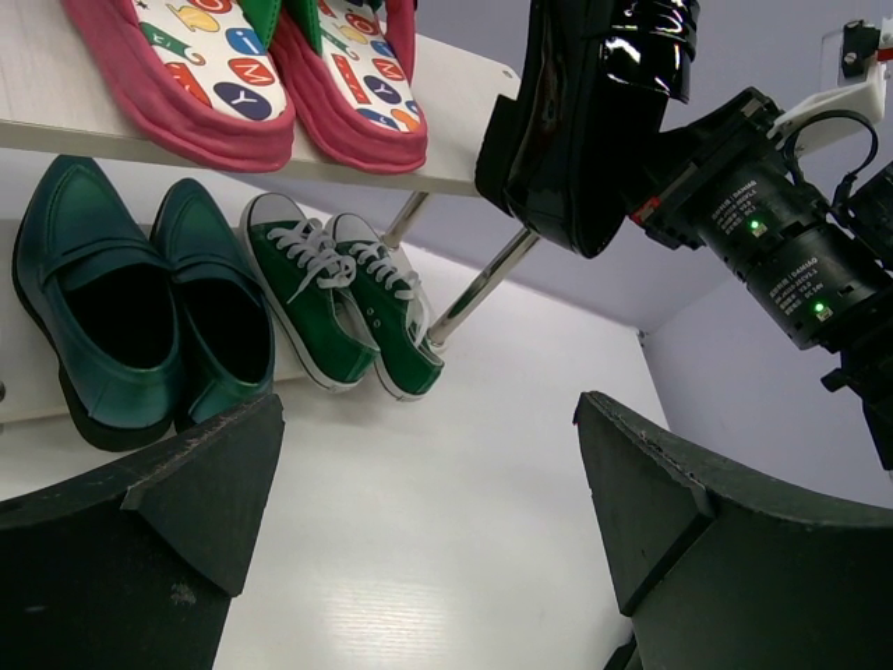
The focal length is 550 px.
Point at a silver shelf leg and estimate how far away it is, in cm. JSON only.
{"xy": [408, 217], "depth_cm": 72.1}
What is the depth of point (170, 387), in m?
0.42
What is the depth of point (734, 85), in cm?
70.9
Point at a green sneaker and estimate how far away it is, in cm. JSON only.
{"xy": [304, 275], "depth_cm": 58.1}
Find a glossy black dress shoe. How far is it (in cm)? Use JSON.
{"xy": [606, 63], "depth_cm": 32.0}
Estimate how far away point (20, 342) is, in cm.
44.7
